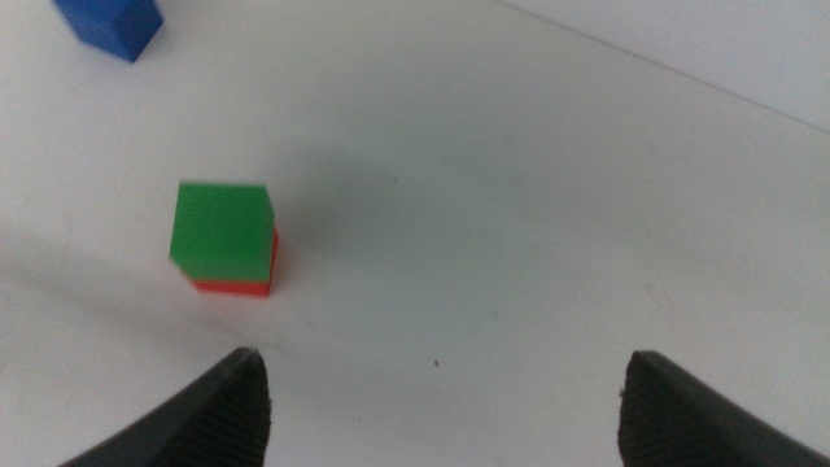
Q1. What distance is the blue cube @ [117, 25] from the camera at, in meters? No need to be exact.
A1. 0.46 meters

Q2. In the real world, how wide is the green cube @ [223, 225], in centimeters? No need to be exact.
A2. 6 centimeters

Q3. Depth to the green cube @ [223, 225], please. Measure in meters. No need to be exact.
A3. 0.36 meters

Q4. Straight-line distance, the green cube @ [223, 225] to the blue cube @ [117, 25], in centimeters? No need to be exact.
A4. 22 centimeters

